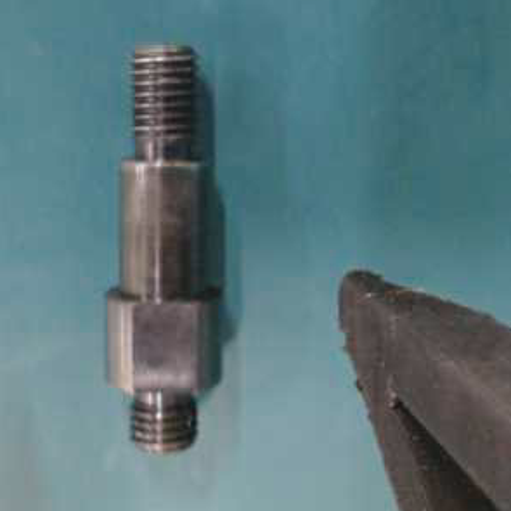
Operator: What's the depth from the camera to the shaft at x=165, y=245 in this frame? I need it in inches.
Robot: around 7.2 inches
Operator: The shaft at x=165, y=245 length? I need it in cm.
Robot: around 6.7 centimetres
